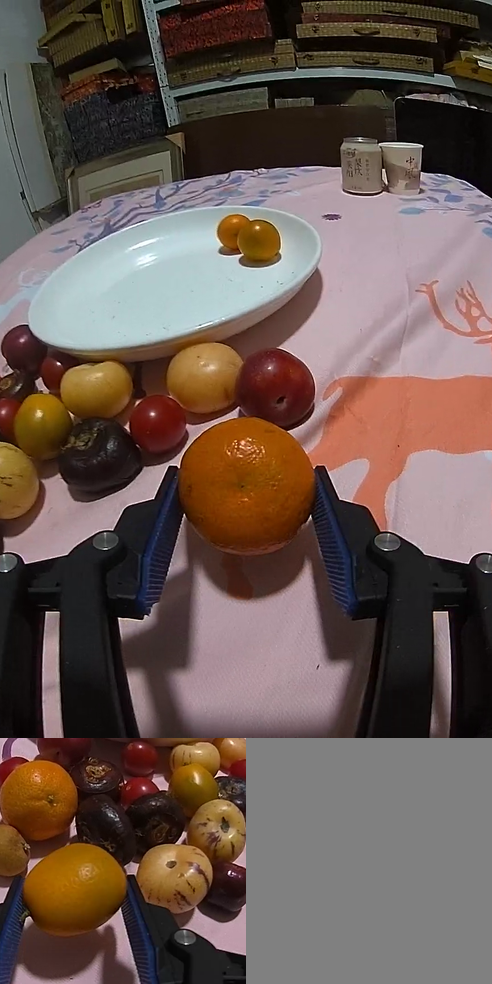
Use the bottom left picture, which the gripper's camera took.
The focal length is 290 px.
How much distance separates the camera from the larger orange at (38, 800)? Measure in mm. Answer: about 144 mm
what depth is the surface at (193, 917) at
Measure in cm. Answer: about 16.1 cm
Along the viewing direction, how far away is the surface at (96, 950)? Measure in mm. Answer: about 139 mm
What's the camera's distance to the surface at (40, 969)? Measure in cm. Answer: about 12.7 cm
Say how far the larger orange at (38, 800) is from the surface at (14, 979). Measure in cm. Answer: about 9.3 cm
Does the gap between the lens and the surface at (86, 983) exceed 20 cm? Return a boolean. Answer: false
